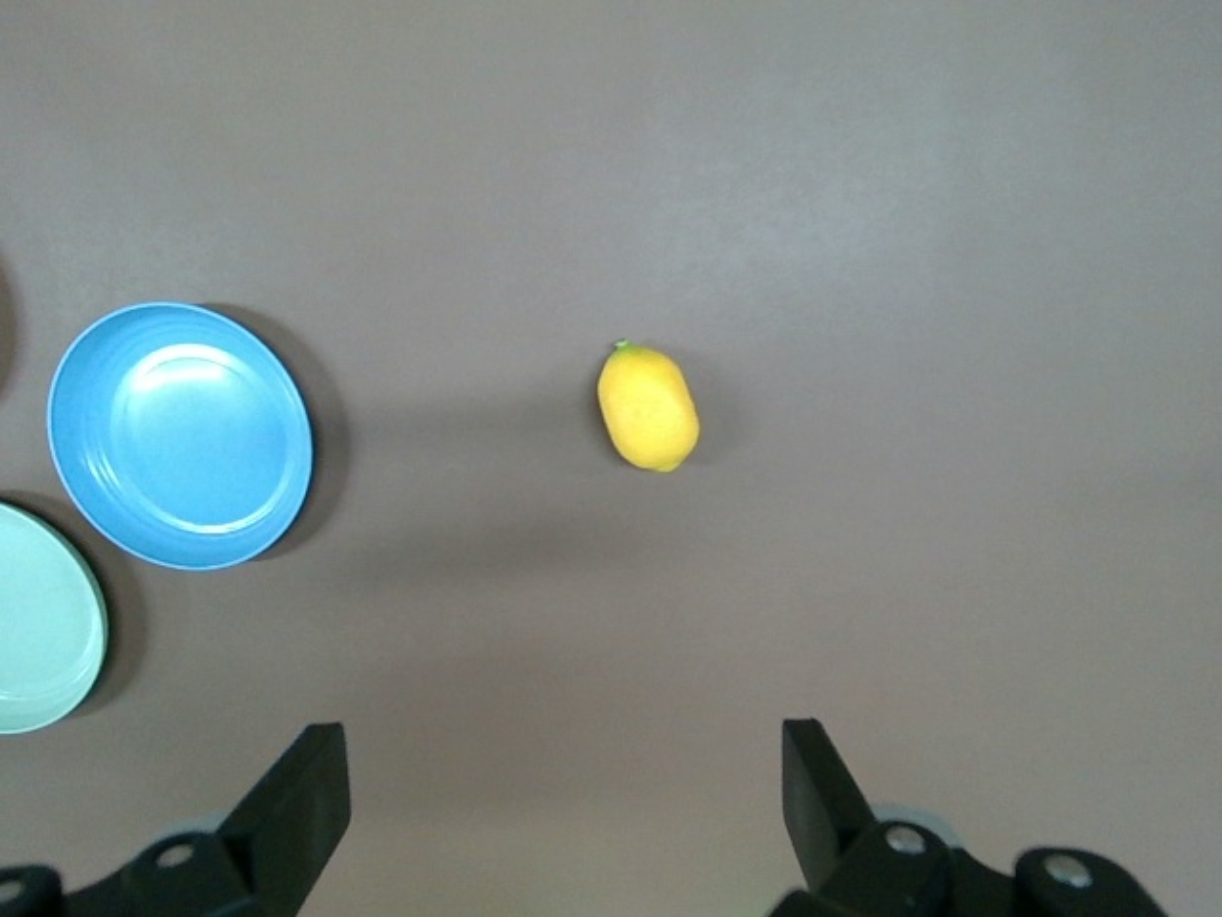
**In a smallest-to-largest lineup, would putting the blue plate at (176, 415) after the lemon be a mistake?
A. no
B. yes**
A.

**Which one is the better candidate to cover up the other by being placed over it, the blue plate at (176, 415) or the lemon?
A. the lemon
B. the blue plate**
B.

